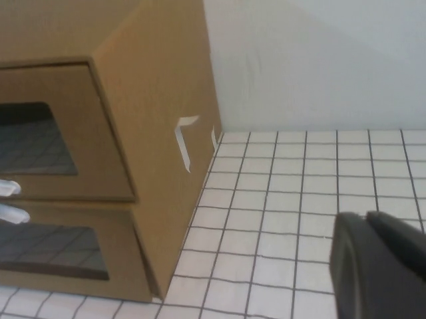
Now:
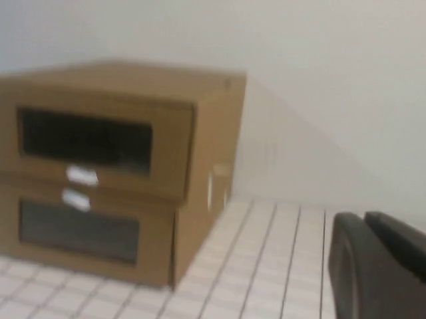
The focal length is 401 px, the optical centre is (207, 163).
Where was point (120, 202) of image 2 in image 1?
[58, 212]
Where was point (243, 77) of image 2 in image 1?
out of view
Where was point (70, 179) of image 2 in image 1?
out of view
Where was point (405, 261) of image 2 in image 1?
on the gripper
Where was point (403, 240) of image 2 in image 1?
on the gripper
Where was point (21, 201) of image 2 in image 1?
out of view
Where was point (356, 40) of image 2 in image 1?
out of view
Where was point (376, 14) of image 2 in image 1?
out of view
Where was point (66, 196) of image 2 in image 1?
out of view
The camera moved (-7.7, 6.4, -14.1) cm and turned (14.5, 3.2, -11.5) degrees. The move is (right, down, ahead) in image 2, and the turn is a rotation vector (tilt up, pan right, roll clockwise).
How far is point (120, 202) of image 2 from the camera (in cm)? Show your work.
Same point in image 1: (58, 212)
Lens distortion: small
Without the rotation = (58, 212) rotated by (-14.5, -3.2, 11.5) degrees = (5, 286)
Disparity in x = 5 - 120 = -115 px
Pixels from centre = 5 - 207 = -202 px
Depth = (focal length * move right - pixels from centre * move ahead) / disparity = (401 * (-7.7) - (-202) * (-14.1)) / (-115) = (-3087.7 - 2848.2) / (-115) = -5935.9 / (-115) = 51.6 cm
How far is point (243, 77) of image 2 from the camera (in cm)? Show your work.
Same point in image 1: out of view, so can't triangulate
Depth: about 73.4 cm
